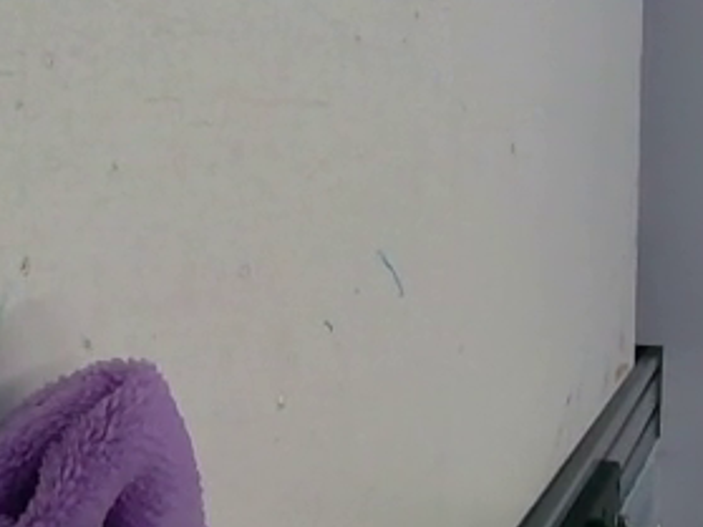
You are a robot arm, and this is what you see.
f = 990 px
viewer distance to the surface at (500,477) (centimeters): 41.4
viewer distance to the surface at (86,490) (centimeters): 12.2
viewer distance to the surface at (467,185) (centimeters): 36.3
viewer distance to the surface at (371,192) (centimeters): 28.3
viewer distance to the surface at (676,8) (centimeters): 72.2
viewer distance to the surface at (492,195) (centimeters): 38.9
